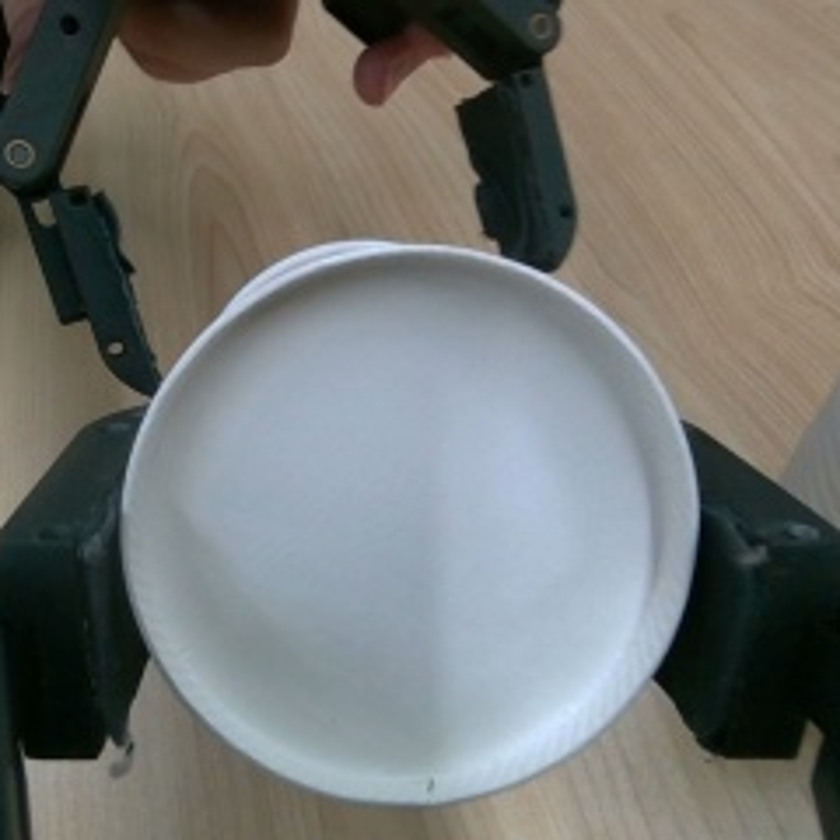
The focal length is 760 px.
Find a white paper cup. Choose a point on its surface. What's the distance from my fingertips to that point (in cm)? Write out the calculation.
Where the fingertips would meet: pixel (380, 463), depth: about 11.2 cm
White paper cup: pixel (411, 495), depth: about 7.8 cm
Ahead = object depth - fingertip depth = 7.8 - 11.2 = -3.4 cm
Right of the fingertips: about 0.0 cm
Down from the fingertips: about 0.1 cm
Total distance = sqrt(ahead^2 + right^2 + down^2) = sqrt((-3.4)^2 + 0.0^2 + 0.1^2) = 3.4 cm
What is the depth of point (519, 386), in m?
0.08
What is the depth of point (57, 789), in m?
0.19
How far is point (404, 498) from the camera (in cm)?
7.8
